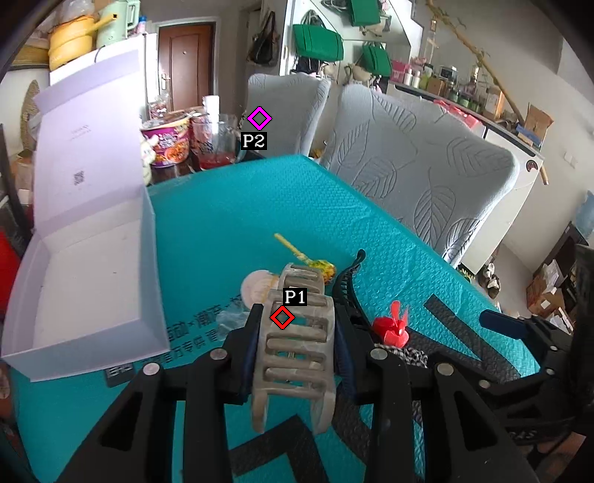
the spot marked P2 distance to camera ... 77 cm
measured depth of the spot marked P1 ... 11 cm
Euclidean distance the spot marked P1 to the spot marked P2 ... 87 cm
